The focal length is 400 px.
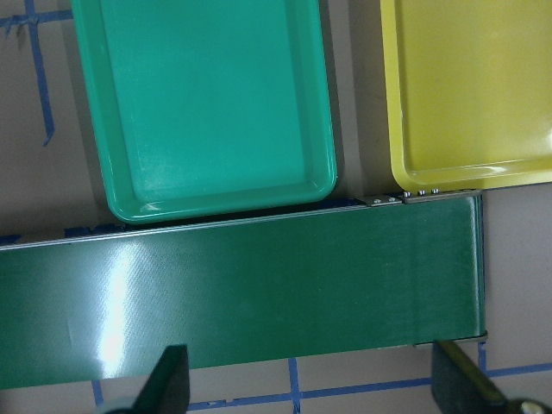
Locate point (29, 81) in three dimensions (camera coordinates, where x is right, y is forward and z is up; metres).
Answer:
(-0.275, 0.443, 0.139)

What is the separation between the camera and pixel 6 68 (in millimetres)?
440

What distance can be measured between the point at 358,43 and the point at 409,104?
88 millimetres

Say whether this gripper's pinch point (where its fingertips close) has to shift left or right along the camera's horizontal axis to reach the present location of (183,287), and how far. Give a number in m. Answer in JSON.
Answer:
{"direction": "left", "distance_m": 0.108}

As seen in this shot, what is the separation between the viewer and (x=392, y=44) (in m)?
0.416

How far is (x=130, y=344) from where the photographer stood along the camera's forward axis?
1.371 feet

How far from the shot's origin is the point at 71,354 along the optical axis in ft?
1.374

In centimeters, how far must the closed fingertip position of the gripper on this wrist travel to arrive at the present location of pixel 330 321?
26.5

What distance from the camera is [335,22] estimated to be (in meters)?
0.438

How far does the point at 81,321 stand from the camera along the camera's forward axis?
1.358ft

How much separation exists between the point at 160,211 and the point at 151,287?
85 millimetres

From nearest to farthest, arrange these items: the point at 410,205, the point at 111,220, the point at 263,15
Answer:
the point at 410,205
the point at 263,15
the point at 111,220

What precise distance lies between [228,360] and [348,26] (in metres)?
0.382

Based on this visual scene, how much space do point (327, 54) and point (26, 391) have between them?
21.62 inches

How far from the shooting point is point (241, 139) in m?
0.452

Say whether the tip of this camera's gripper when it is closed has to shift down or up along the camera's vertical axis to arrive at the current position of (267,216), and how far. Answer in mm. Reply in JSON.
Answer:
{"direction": "up", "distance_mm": 49}

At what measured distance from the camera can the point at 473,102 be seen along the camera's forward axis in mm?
452

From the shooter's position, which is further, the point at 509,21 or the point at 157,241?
the point at 509,21

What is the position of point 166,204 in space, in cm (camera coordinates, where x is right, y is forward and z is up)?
(-12.6, 45.5, 0.3)

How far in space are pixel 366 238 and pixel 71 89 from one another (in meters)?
0.360

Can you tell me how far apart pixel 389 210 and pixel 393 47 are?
0.557 feet

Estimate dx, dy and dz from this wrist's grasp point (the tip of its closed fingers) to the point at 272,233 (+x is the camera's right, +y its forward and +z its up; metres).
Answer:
(-0.017, 0.239, 0.032)

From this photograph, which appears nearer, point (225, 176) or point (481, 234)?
point (481, 234)

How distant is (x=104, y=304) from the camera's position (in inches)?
16.20

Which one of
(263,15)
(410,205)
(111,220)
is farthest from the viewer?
(111,220)

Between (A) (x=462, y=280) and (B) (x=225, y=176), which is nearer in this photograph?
(A) (x=462, y=280)

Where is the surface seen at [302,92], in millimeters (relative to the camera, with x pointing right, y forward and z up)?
(27, 444, 127)
